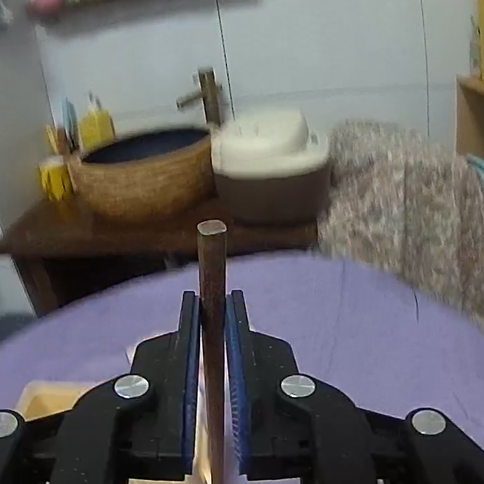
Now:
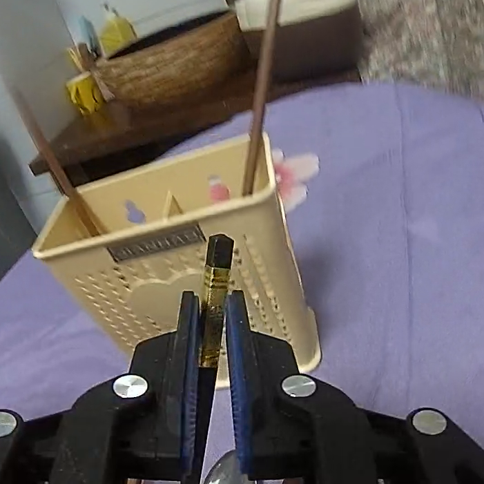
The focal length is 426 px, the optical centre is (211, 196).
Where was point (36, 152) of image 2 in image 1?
[0, 234]
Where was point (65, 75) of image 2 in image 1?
[39, 155]
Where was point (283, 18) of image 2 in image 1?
[254, 171]
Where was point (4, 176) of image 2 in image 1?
out of view
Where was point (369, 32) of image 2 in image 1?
[336, 182]
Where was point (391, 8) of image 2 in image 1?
[362, 163]
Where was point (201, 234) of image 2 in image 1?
hidden
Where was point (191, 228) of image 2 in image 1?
hidden
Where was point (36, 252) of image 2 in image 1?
hidden
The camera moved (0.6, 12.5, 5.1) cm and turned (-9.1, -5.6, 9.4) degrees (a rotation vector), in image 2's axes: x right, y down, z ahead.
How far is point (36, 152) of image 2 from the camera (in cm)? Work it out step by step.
In image 1: (0, 234)
Lens distortion: too large to triangulate
Depth by eye ≈ 105.2 cm
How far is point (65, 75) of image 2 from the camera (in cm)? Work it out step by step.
In image 1: (39, 155)
Lens distortion: too large to triangulate
Depth by eye ≈ 121.0 cm
